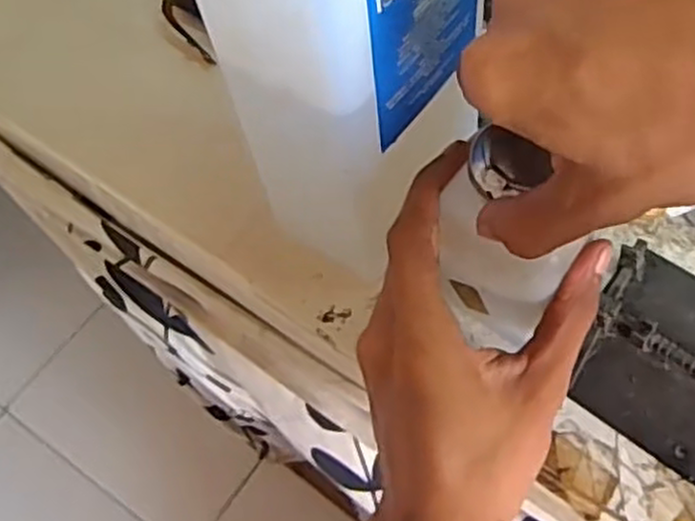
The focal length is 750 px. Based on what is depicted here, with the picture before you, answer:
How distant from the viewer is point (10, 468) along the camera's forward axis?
4.467ft

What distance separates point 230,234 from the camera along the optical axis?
364 millimetres

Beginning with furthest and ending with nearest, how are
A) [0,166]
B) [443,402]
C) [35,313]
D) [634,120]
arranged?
[35,313] → [0,166] → [443,402] → [634,120]

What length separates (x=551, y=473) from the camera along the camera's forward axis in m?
0.293

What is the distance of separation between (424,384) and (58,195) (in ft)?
0.908

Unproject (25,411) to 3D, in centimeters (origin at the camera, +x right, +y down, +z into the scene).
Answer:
(-53.4, 24.7, 138.2)

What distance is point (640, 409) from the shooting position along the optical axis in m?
0.297

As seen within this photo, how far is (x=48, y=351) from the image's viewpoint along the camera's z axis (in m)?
1.414

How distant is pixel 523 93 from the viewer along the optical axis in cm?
18.5

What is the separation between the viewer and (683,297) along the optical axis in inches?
12.37

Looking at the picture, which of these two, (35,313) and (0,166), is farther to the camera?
(35,313)

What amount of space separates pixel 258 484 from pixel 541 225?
3.460 ft

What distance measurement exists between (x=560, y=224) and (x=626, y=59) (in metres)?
0.058

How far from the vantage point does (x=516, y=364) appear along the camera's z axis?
0.881 feet

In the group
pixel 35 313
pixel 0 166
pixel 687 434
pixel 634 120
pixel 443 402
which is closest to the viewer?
pixel 634 120

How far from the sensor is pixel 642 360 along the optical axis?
302 mm

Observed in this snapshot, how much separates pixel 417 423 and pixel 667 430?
107 millimetres

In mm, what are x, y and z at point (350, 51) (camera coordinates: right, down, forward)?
(2, -63, 220)

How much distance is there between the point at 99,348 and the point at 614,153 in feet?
4.373

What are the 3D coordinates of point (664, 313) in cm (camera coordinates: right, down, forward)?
(13.8, 2.3, 31.3)

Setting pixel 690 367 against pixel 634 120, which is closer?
pixel 634 120

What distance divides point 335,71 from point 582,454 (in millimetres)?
180
